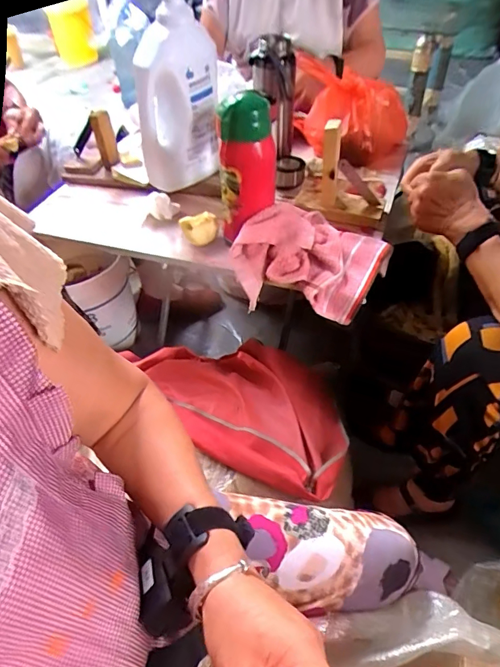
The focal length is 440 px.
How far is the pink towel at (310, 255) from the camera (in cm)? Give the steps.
Endpoints: (234, 240), (366, 296)
Physical span ≈ 21.5 cm
Span in the image = √((366 - 234)² + (296 - 240)²) = 143 px
Distance = focal length × physical span / span in the image = 440 × 21.5 / 143 = 66.2 cm
